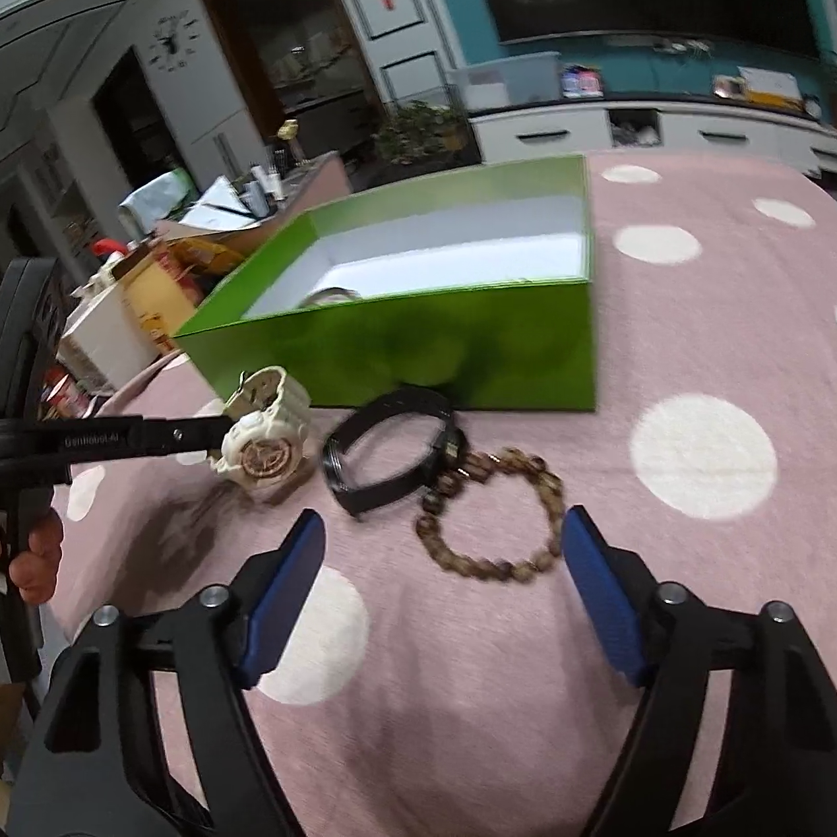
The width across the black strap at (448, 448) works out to 65 mm.
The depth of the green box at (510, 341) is 170 mm.
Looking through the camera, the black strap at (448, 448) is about 181 mm away.
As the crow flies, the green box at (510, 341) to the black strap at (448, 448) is 54 mm.
